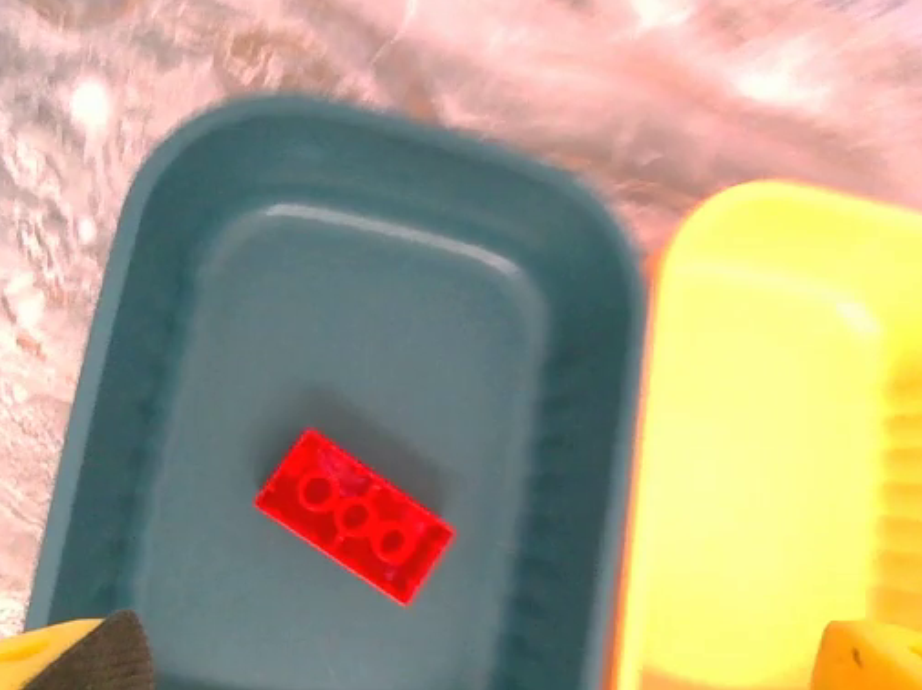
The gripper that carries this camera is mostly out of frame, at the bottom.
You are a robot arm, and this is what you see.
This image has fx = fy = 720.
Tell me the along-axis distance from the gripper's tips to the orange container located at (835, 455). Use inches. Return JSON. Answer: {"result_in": 8.3}
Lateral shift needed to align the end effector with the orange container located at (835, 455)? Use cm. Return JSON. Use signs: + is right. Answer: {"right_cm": 16.4}
